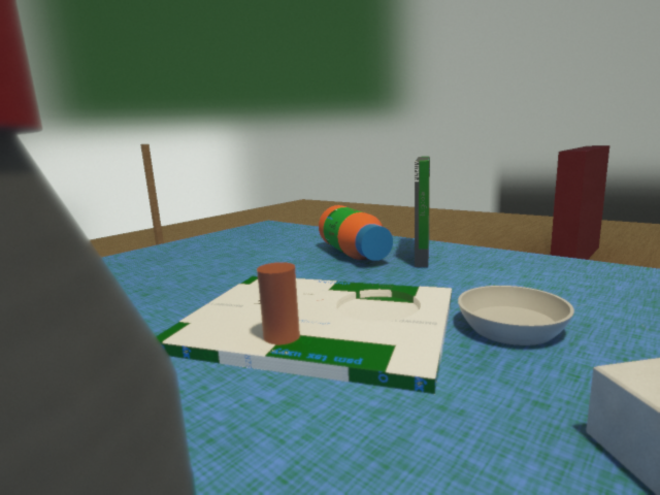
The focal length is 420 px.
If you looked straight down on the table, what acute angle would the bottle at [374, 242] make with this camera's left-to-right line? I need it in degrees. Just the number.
69
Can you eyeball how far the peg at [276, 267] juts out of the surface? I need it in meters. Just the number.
0.038
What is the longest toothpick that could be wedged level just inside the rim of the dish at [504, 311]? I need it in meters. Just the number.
0.056
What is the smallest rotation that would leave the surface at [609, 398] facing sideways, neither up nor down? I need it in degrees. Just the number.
0
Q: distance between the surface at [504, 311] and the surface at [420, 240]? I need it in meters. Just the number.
0.112
